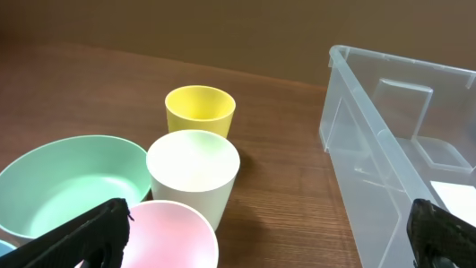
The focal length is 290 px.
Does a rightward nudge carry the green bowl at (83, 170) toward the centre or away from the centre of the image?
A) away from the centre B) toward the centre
B
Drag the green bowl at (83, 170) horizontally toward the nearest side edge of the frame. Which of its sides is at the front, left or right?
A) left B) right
A
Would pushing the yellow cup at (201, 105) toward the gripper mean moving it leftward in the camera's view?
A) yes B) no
B
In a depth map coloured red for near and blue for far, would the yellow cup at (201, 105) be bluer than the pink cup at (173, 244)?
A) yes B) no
A
